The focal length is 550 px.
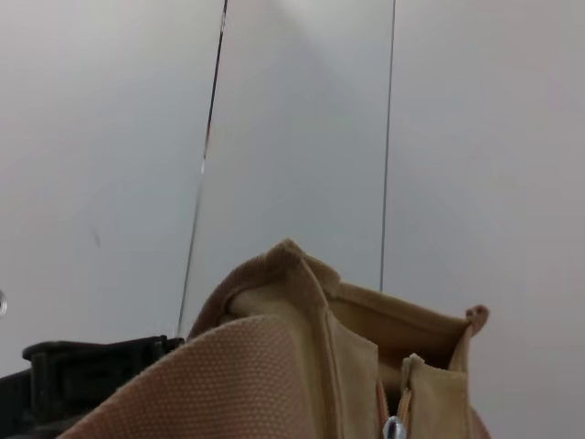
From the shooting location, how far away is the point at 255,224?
2.767 feet

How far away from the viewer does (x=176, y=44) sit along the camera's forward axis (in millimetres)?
970

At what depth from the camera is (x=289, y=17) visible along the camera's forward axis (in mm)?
919

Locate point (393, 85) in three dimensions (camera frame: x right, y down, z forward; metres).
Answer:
(0.124, -0.177, 0.726)

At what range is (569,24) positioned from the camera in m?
0.571

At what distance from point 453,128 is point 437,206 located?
94mm

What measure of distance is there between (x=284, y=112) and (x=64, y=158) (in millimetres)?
338

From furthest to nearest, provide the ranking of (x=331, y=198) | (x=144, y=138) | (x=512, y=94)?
(x=144, y=138)
(x=331, y=198)
(x=512, y=94)

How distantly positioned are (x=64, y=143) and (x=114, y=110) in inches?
3.92

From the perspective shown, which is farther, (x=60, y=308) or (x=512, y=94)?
(x=60, y=308)

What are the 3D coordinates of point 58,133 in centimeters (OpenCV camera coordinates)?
(-35.6, -12.9, 83.0)

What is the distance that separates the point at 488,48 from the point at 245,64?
0.462m

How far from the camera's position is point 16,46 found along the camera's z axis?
802mm

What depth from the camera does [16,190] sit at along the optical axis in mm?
784

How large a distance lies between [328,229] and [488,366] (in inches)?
10.91

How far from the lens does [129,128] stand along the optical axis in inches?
35.52

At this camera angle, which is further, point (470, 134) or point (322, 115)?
point (322, 115)

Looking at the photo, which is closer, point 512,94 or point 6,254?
point 512,94

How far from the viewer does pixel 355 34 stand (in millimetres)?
801

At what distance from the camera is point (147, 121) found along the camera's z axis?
3.028 ft

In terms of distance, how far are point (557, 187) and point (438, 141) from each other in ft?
0.512

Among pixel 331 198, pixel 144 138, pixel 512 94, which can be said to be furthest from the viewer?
pixel 144 138

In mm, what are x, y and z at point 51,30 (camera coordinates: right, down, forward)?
(-369, -284, 836)
